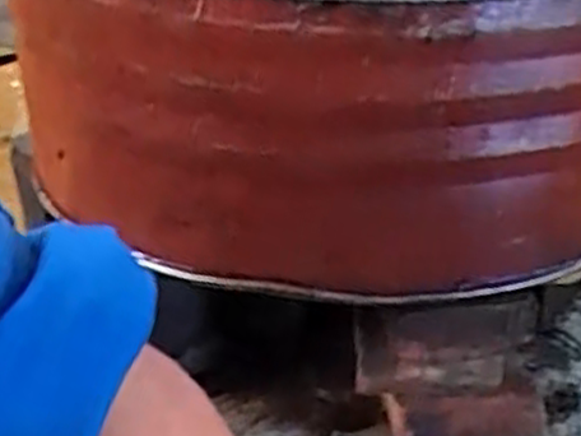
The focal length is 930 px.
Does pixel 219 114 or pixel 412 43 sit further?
pixel 219 114

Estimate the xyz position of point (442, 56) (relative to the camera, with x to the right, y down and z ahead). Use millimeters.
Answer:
(82, -87, 495)

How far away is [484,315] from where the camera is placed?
0.645m

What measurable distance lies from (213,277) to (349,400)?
0.227 m

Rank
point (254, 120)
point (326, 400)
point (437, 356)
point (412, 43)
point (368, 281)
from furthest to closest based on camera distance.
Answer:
point (326, 400) → point (437, 356) → point (368, 281) → point (254, 120) → point (412, 43)

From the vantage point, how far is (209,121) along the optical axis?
21.45 inches

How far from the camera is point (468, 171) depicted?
559 millimetres

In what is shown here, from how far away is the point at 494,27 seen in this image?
20.21 inches

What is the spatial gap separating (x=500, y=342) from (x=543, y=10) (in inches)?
9.68

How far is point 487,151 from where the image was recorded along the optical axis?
554mm

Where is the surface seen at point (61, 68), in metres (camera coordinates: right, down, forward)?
(-0.146, -0.096, 0.604)

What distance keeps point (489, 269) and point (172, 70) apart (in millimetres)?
237

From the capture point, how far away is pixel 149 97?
56.1cm

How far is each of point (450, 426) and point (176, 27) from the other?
0.358 m

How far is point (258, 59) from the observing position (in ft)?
1.671

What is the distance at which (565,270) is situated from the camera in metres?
0.620

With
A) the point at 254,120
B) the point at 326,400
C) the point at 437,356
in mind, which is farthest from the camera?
the point at 326,400

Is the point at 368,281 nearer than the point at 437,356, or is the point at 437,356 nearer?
the point at 368,281

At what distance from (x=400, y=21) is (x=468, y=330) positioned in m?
0.252

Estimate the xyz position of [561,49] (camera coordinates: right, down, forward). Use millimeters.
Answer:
(157, -98, 530)

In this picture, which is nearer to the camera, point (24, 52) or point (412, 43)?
point (412, 43)

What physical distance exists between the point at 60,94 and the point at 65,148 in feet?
0.128

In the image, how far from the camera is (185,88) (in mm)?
542
